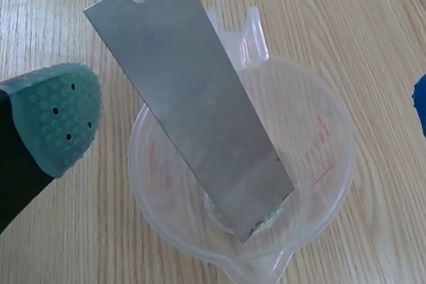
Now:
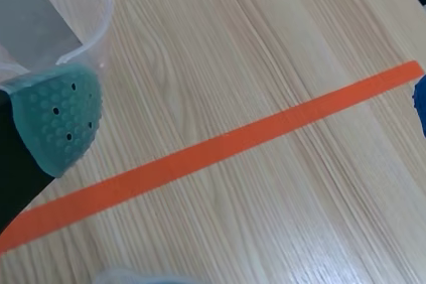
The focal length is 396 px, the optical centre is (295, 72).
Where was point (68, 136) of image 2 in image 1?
on the gripper
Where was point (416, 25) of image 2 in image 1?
out of view
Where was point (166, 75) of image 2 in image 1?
[376, 207]
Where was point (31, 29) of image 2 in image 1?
[230, 150]
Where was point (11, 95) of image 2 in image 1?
on the gripper
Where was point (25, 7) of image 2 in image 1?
[228, 123]
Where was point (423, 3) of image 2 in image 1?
out of view
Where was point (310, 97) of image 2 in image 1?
out of view
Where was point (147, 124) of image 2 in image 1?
out of view
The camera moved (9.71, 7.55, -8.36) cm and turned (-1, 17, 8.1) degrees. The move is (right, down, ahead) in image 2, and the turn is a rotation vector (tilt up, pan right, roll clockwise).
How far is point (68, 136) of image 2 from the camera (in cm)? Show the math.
In image 1: it moves with the camera, so can't triangulate
Estimated depth ≈ 9.8 cm
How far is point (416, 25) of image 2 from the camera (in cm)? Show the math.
In image 1: out of view, so can't triangulate
Estimated depth ≈ 45.6 cm
